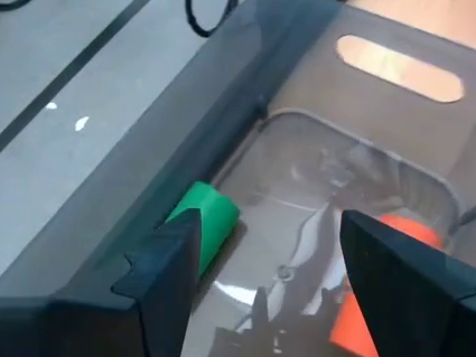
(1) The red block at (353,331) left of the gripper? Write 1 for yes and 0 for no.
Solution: 0
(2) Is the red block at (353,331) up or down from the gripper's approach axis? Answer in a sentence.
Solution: To aim directly at the red block at (353,331), the end effector must shift, in its own frame, down.
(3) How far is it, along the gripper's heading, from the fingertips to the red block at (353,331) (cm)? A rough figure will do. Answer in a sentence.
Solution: The along-axis distance from the fingertips to the red block at (353,331) works out to 2 centimetres.
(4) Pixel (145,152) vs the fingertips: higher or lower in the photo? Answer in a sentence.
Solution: In the photo, pixel (145,152) appears higher than the fingertips.
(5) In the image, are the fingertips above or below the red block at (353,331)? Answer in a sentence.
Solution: In the image, the fingertips are above the red block at (353,331).
